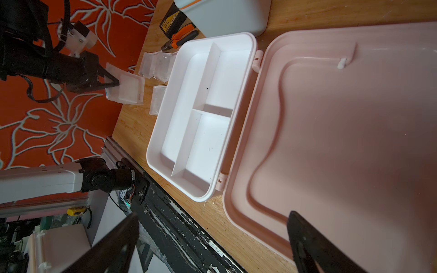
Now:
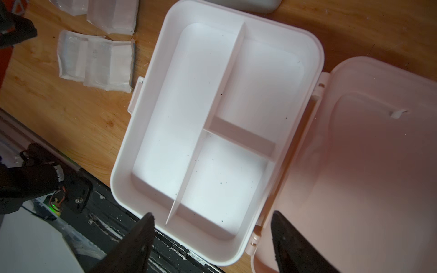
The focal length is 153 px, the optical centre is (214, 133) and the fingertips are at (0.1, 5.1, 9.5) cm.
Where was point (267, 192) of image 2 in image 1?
[227, 140]
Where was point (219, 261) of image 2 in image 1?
[198, 197]
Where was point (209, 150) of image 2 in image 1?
[202, 127]
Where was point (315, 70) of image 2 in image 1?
[251, 51]
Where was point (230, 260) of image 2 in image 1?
[205, 196]
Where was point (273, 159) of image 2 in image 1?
[231, 118]
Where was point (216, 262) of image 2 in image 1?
[196, 198]
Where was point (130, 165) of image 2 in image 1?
[159, 147]
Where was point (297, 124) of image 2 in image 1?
[242, 90]
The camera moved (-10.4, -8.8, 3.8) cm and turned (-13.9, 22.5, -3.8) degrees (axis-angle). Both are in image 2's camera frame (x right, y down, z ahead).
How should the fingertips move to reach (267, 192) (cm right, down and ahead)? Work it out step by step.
In image 1: (227, 140)
Lens distortion: small
Without the rotation = (227, 140) rotated by (13.9, -22.5, 3.8) degrees = (166, 100)
Shift in x = 166 - 267 = -101 px
Pixels from centre = 166 - 214 = -48 px
Depth = (focal length · move right - pixels from centre · move ahead) / shift = (153 · (-10.4) - (-48) · 3.8) / (-101) = (-1591.2 - (-182.4)) / (-101) = -1408.8 / (-101) = 13.9 cm
Right of the camera ≈ 4.9 cm
Down from the camera ≈ 5.0 cm
From the fingertips = (right, down, depth) - fingertips = (4.9, 5.0, 13.9) - (0.1, 5.1, 9.5) = (4.8, -0.1, 4.4) cm
Between the fingers? no
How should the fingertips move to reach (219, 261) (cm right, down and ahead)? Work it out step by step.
In image 1: (198, 197)
Lens distortion: small
Without the rotation = (198, 197) rotated by (13.9, -22.5, 3.8) degrees = (131, 158)
Shift in y = 158 - 261 = -103 px
Pixels from centre = 158 - 133 = 25 px
Depth = (focal length · move down - pixels from centre · move ahead) / shift = (153 · (-8.8) - 25 · 3.8) / (-103) = (-1346.4 - 95) / (-103) = -1441.4 / (-103) = 14.0 cm
Right of the camera ≈ 0.5 cm
Down from the camera ≈ 10.9 cm
From the fingertips = (right, down, depth) - fingertips = (0.5, 10.9, 14.0) - (0.1, 5.1, 9.5) = (0.4, 5.8, 4.5) cm
Between the fingers? no
